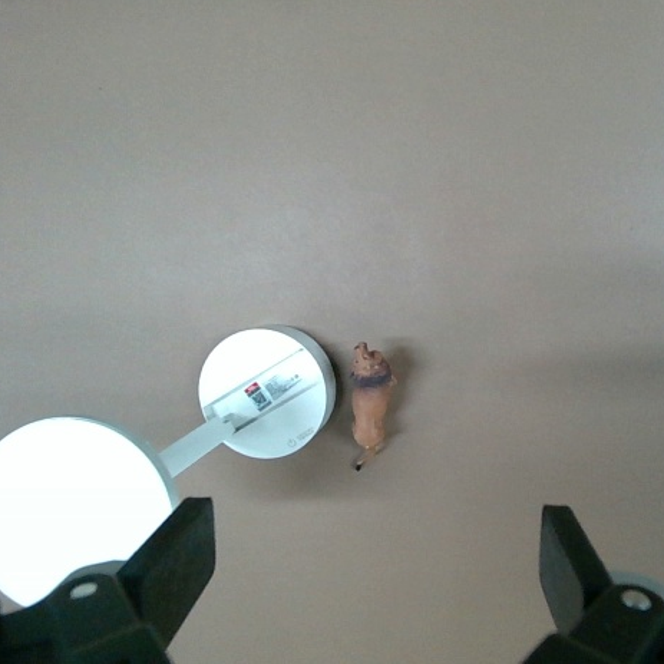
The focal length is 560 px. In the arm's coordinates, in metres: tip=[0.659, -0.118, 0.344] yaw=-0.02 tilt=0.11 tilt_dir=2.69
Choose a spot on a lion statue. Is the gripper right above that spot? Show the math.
Lion statue: pixel (372, 413)
Where the gripper would land: (439, 376)
Offset right in the image ≈ -0.054 m
Offset up in the image ≈ -0.024 m
Image right, in the arm's axes = (cos(yaw), sin(yaw)) = (cos(-0.02), sin(-0.02)) = (1.000, -0.020)
Image up, in the arm's axes = (-sin(yaw), cos(yaw)) = (0.020, 1.000)
Move = offset right · image right + offset up · image up = -0.054 · (1.000, -0.020) + (-0.024) · (0.020, 1.000) = (-0.054, -0.023) m
New position = tip + move = (0.659, -0.118) + (-0.054, -0.023) = (0.605, -0.141) m
Length of the move = √((-0.054)² + (-0.023)²) = 0.059 m
Lined up (within 0.02 m)? 0.059 ≥ 0.02, so no
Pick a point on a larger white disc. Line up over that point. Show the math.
Larger white disc: pixel (62, 508)
Where the gripper would land: (439, 376)
Offset right in the image ≈ -0.204 m
Offset up in the image ≈ -0.045 m
Image right, in the arm's axes = (cos(yaw), sin(yaw)) = (cos(-0.02), sin(-0.02)) = (1.000, -0.020)
Image up, in the arm's axes = (-sin(yaw), cos(yaw)) = (0.020, 1.000)
Move = offset right · image right + offset up · image up = -0.204 · (1.000, -0.020) + (-0.045) · (0.020, 1.000) = (-0.205, -0.041) m
New position = tip + move = (0.659, -0.118) + (-0.205, -0.041) = (0.454, -0.159) m
Length of the move = √((-0.205)² + (-0.041)²) = 0.209 m
Lined up before moving (within 0.02 m)? 0.209 ≥ 0.02, so no
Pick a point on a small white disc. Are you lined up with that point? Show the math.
Small white disc: pixel (266, 392)
Where the gripper would land: (439, 376)
Offset right in the image ≈ -0.156 m
Offset up in the image ≈ -0.010 m
Image right, in the arm's axes = (cos(yaw), sin(yaw)) = (cos(-0.02), sin(-0.02)) = (1.000, -0.020)
Image up, in the arm's axes = (-sin(yaw), cos(yaw)) = (0.020, 1.000)
Move = offset right · image right + offset up · image up = -0.156 · (1.000, -0.020) + (-0.010) · (0.020, 1.000) = (-0.156, -0.007) m
New position = tip + move = (0.659, -0.118) + (-0.156, -0.007) = (0.503, -0.125) m
Length of the move = √((-0.156)² + (-0.007)²) = 0.156 m
Lined up (within 0.02 m)? 0.156 ≥ 0.02, so no
